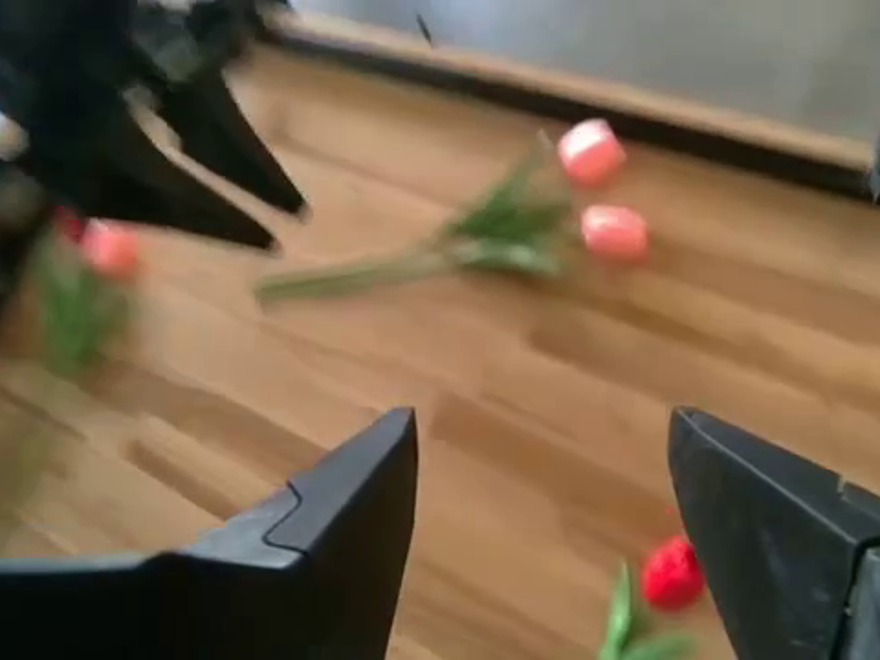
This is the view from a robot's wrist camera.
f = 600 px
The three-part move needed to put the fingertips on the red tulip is 9.3 centimeters to the right, 20.9 centimeters down and 18.7 centimeters forward.
